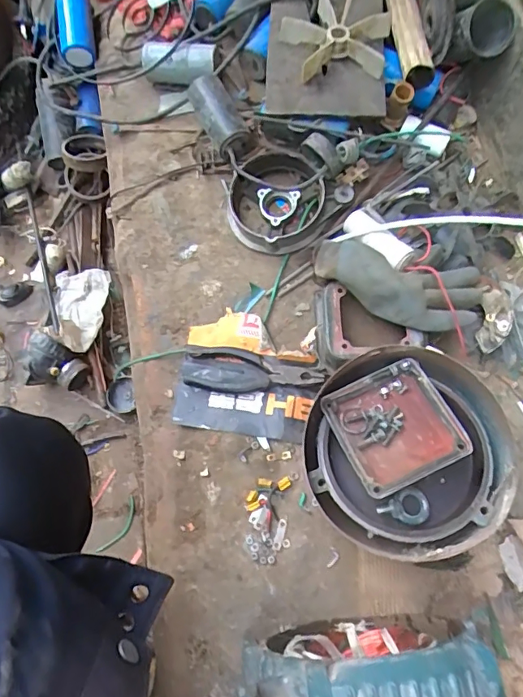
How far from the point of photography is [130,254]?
0.66 m

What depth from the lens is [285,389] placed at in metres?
0.57

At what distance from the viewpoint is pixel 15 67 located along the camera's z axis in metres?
0.90

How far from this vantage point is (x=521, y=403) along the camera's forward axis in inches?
22.06

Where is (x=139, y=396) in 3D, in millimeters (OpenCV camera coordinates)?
(-156, 61, 623)

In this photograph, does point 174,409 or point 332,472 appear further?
point 174,409

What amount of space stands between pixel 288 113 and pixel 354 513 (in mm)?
470

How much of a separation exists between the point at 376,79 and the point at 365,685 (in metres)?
0.63

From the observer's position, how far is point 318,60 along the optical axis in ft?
1.97

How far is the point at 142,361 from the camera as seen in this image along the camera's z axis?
0.62m

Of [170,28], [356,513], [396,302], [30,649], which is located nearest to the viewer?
[30,649]

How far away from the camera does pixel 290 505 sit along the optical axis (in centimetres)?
53.5

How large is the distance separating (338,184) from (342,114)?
0.268ft

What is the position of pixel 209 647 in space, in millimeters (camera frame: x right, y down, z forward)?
(-53, 304, 498)

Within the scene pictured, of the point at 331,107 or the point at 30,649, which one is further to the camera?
the point at 331,107

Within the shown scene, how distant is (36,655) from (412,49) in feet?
2.34

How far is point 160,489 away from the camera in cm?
57.9

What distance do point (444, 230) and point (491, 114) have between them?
17.9cm

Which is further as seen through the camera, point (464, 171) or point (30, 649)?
point (464, 171)

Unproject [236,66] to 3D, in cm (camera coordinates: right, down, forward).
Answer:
(-3.5, -39.7, 68.8)

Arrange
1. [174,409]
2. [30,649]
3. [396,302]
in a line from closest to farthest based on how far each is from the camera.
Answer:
[30,649] < [396,302] < [174,409]

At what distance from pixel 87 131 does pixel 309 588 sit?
797 mm

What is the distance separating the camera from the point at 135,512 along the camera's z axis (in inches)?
27.57
